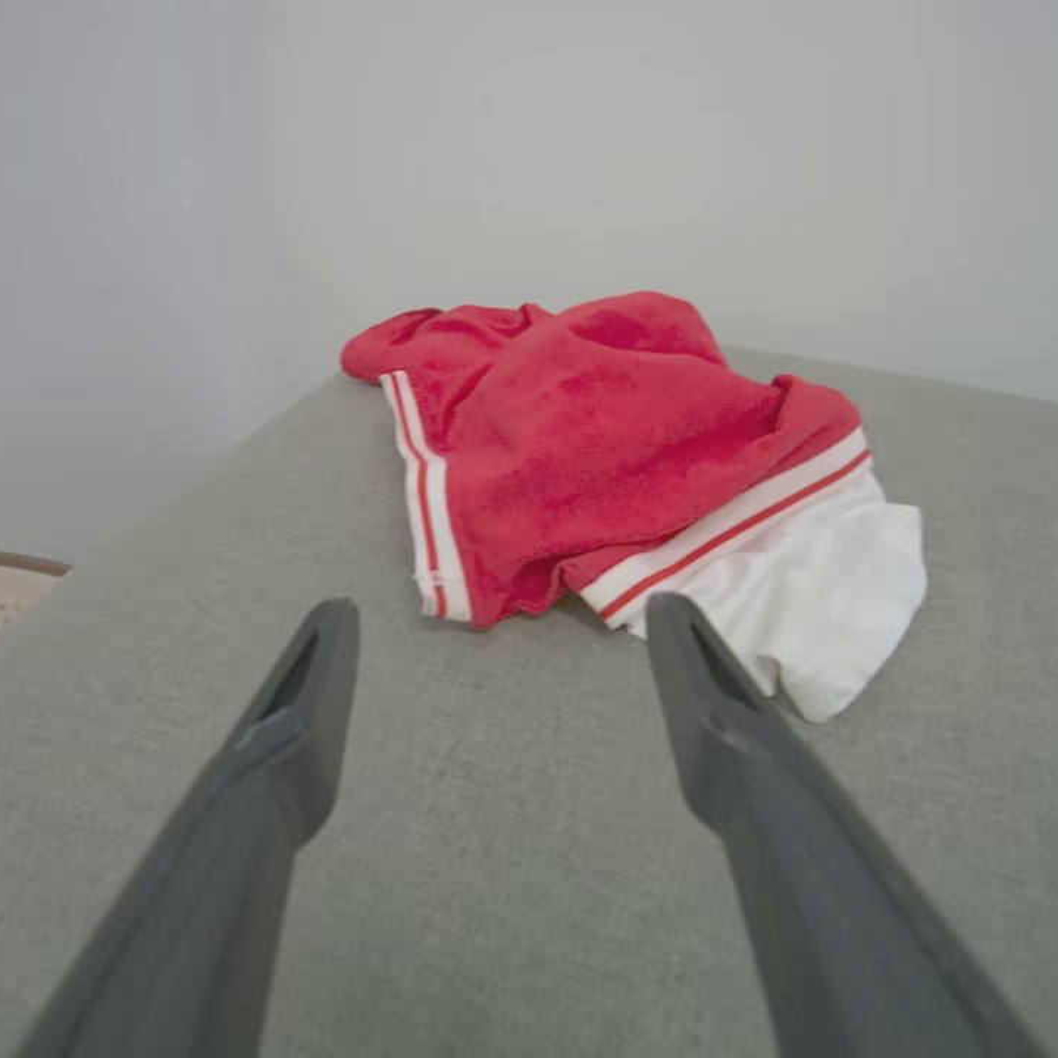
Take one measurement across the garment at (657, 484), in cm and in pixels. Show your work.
Real size: about 23.2 cm
Edge pixels: (393, 413), (919, 556)
Apparent size = sqrt((919 - 393)^2 + (556 - 413)^2) = 545 px
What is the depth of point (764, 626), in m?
0.246
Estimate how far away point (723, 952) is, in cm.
18.6
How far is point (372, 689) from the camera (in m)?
0.246
